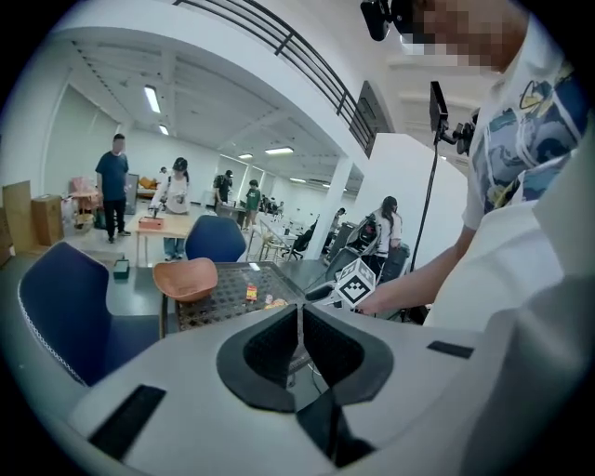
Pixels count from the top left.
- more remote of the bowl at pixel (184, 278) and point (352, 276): The bowl at pixel (184, 278)
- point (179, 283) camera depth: 45.2 cm
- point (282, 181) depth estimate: 537.6 cm
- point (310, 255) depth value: 328.6 cm
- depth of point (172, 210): 160.6 cm
